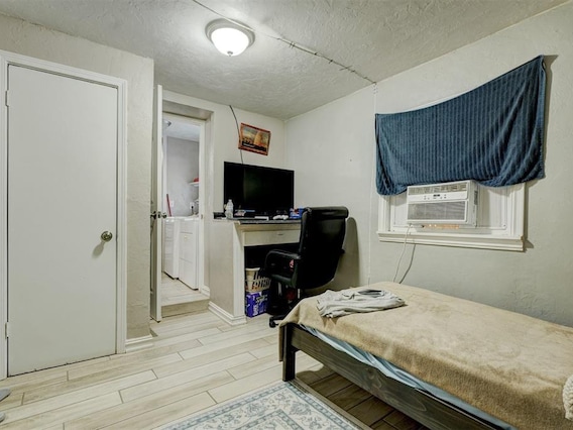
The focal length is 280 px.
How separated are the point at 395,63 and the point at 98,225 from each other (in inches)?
105

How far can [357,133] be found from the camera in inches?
114

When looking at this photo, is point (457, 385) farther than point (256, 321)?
No

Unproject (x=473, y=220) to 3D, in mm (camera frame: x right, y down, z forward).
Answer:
(1324, 39, 2035)

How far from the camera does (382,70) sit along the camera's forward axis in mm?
2486

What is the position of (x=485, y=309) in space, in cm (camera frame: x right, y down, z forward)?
(117, 56, 170)

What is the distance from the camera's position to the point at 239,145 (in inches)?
135

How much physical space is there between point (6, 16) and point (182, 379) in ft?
8.33

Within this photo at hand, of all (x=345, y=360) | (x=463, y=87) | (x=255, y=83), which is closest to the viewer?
(x=345, y=360)

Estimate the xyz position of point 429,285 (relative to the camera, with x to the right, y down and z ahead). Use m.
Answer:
(1.16, 0.57, 2.32)

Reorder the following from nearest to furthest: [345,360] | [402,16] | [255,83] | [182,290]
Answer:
1. [345,360]
2. [402,16]
3. [255,83]
4. [182,290]

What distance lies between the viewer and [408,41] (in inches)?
81.2

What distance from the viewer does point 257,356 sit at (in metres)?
2.09

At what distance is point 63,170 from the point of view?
191cm

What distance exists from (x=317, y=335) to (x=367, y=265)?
1317 mm

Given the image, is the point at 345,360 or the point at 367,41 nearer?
the point at 345,360

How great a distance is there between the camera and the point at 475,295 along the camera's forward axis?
6.77 ft

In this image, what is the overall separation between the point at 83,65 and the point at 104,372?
2.13 meters

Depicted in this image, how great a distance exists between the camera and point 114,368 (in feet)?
6.25

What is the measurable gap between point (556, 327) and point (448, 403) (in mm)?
841

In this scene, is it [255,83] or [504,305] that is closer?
[504,305]

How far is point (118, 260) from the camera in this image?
2.11 meters

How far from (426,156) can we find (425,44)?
81cm
